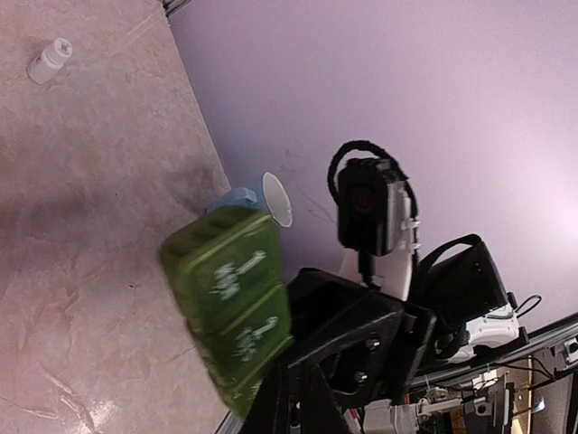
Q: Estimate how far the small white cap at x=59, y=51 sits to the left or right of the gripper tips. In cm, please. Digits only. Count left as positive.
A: 22.5
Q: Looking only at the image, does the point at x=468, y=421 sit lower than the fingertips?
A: yes
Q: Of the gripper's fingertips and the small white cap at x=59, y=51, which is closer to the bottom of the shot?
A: the gripper's fingertips
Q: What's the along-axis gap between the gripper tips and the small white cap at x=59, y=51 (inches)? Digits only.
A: 8.3
